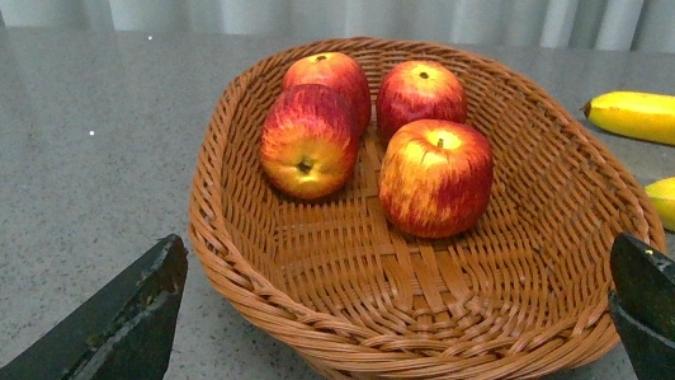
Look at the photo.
width of the red-and-yellow apple @ (437,173) in scene (metres) = 0.07
straight-line distance the red-and-yellow apple @ (437,173) to the apple basket @ (425,325) (metres) = 0.08
the apple basket depth value (metres) = 0.26
